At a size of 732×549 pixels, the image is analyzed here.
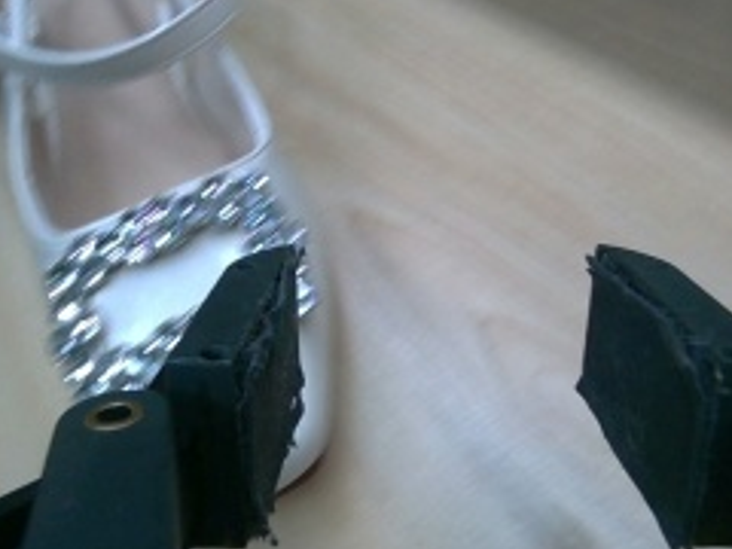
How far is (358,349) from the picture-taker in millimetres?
174

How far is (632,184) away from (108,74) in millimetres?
148

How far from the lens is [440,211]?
0.199 m

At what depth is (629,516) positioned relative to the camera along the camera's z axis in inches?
5.30

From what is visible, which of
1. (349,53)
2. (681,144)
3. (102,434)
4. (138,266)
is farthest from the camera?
(349,53)

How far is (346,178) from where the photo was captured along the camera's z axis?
0.708ft

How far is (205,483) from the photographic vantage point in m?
0.073

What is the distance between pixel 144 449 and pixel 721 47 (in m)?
0.234

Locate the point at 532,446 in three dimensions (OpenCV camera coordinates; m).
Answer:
(0.037, 0.039, 0.148)

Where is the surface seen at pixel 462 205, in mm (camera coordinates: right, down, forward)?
(29, -21, 199)

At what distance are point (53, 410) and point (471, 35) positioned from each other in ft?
0.638

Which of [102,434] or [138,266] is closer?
[102,434]

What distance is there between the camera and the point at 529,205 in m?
0.194

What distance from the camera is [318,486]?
0.152m

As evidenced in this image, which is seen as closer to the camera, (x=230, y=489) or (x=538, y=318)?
(x=230, y=489)

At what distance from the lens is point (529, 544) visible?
135mm

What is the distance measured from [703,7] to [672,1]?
1.1cm

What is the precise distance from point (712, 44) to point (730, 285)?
10.7 centimetres

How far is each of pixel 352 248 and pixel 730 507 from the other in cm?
13.5

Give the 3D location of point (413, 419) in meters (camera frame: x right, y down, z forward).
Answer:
(0.011, 0.034, 0.158)

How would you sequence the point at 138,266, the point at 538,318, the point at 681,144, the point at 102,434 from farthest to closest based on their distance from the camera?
the point at 681,144
the point at 538,318
the point at 138,266
the point at 102,434

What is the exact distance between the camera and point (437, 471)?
0.149 meters

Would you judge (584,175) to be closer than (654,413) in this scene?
No
